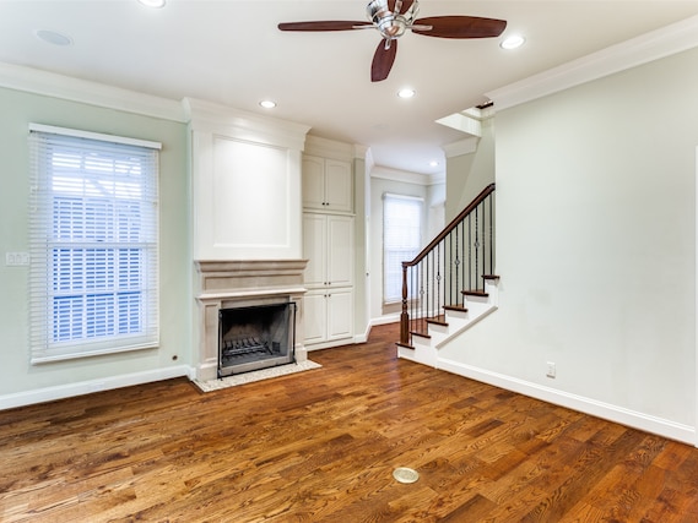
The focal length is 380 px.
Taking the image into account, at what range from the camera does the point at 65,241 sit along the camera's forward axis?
346 cm

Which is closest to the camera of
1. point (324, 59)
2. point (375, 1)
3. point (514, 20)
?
point (375, 1)

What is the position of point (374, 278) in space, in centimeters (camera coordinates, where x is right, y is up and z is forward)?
(48, -32, 697)

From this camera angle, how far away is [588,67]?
3043mm

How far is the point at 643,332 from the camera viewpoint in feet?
9.21

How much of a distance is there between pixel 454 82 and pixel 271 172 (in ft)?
7.18

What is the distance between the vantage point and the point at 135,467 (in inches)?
93.5

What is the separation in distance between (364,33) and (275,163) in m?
2.08

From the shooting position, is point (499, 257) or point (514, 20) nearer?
point (514, 20)

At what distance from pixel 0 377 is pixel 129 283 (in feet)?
4.03

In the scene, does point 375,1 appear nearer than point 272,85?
Yes

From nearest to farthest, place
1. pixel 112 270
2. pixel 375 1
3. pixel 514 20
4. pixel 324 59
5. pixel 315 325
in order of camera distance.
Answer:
pixel 375 1 < pixel 514 20 < pixel 324 59 < pixel 112 270 < pixel 315 325

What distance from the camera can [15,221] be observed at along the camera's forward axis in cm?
327

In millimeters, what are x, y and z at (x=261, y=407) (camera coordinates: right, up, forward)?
(-761, -1276, 3307)

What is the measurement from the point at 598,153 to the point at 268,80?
2871 mm

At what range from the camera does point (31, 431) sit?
112 inches

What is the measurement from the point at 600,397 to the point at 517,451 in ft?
3.43

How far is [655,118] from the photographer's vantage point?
2.74 metres

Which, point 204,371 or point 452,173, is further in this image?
point 452,173

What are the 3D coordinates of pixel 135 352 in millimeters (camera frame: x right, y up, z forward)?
(-2166, -921, 3845)

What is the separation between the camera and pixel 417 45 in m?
2.82

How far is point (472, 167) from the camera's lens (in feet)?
16.9

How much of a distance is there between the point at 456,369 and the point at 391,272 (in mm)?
3319
